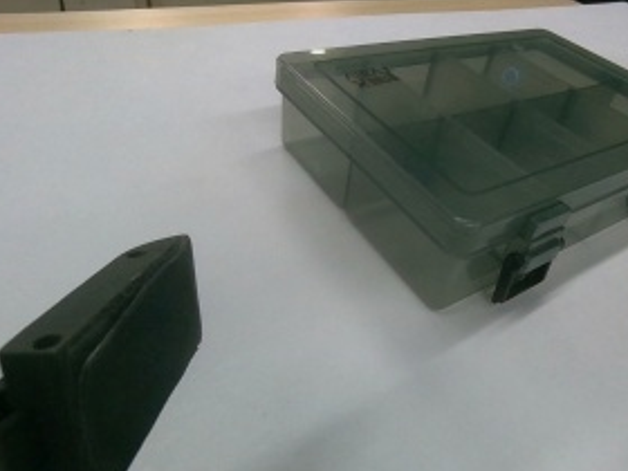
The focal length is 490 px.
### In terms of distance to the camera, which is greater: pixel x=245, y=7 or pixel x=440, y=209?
Pixel x=245, y=7 is the farther one.

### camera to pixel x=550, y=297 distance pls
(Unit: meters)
0.192 m, roughly.

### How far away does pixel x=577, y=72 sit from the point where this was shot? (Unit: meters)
The camera is 0.267 m from pixel x=577, y=72.

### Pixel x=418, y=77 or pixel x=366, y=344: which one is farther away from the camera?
The more distant is pixel x=418, y=77.

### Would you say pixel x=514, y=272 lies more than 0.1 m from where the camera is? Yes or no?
Yes

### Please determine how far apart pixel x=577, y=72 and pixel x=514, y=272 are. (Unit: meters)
About 0.165 m.

